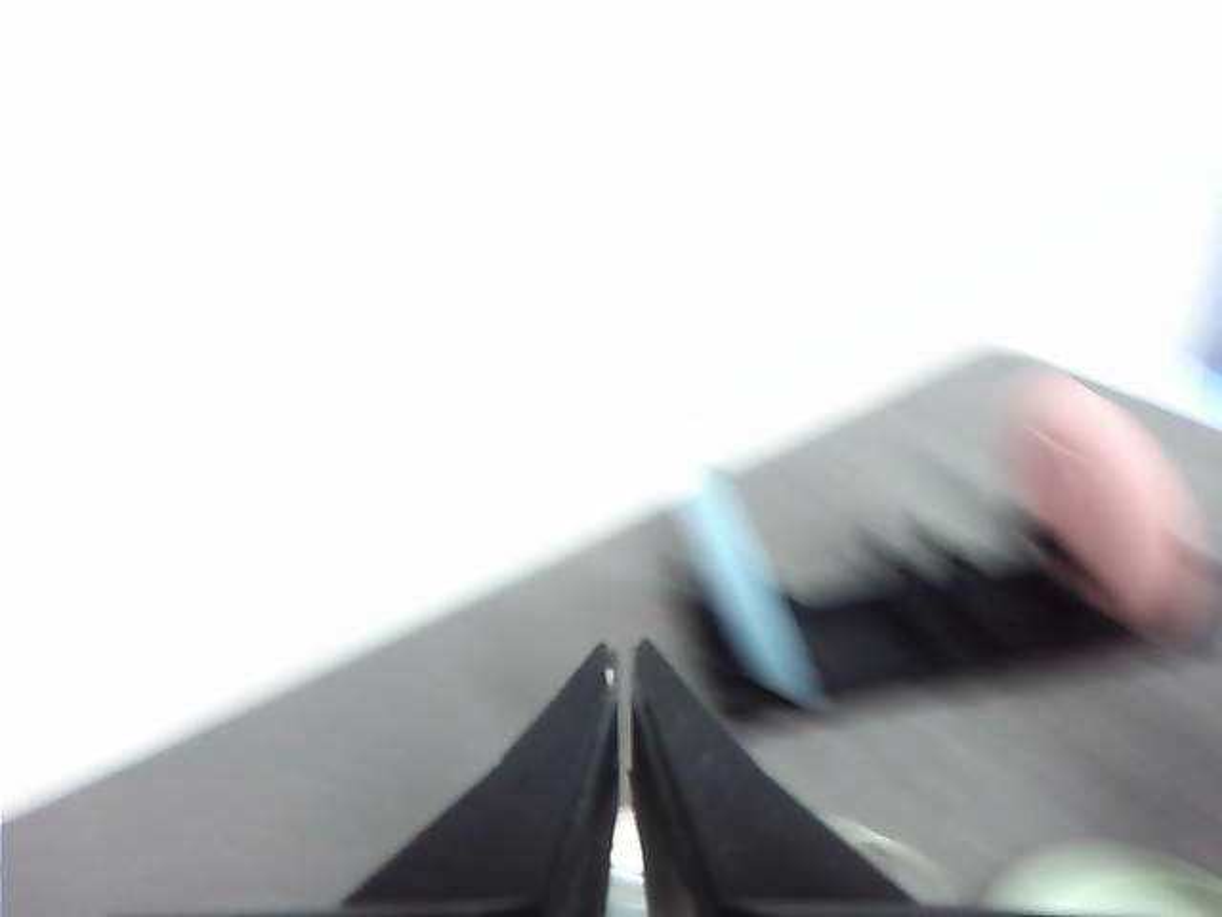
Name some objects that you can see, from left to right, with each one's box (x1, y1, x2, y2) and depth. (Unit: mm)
1. light blue object: [680, 472, 827, 709]; 592 mm
2. pink object: [1008, 371, 1211, 632]; 630 mm

